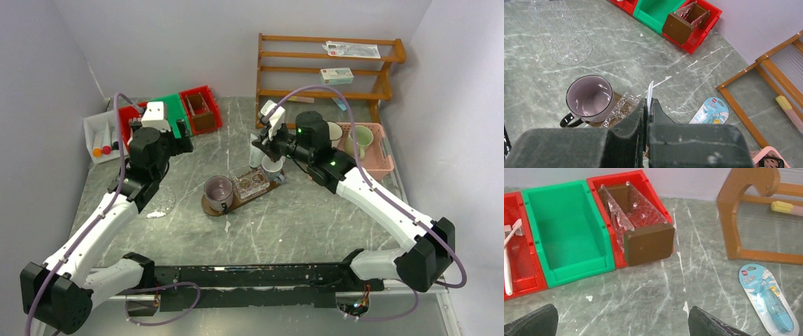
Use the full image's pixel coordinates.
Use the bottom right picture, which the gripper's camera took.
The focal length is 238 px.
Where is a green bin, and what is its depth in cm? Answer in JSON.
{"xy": [566, 231], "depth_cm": 48.7}
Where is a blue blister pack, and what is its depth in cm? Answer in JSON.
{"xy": [767, 300], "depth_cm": 45.4}
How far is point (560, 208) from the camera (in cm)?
47.3
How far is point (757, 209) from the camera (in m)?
0.577
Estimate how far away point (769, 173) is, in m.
0.388
